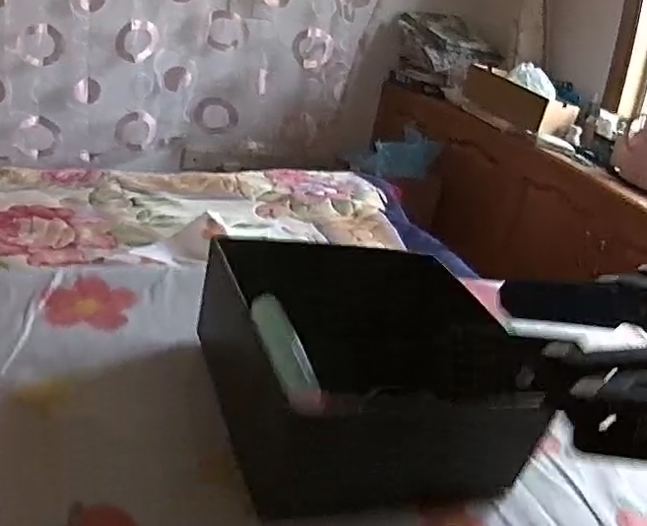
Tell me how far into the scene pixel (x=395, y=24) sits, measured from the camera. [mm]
2234

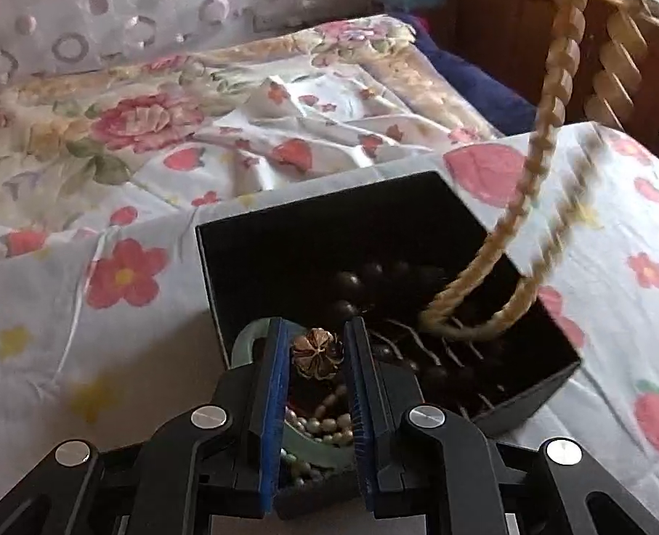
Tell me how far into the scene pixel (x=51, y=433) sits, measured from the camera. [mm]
183

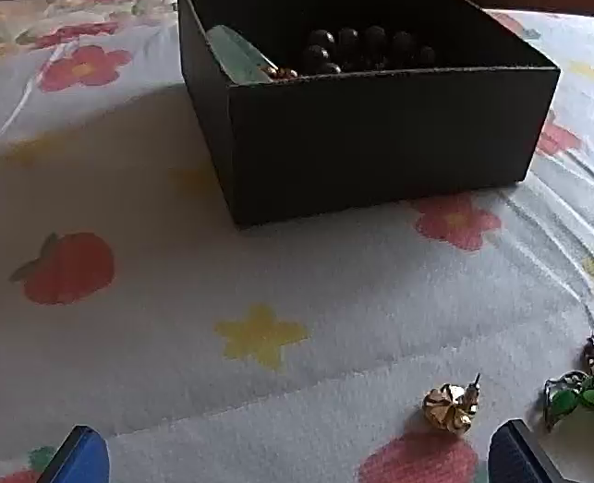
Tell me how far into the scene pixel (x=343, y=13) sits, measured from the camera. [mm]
275

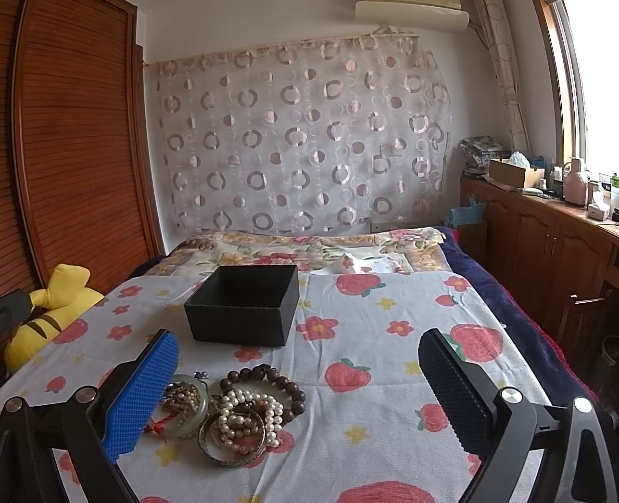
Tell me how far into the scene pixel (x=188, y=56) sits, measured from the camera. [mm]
1851

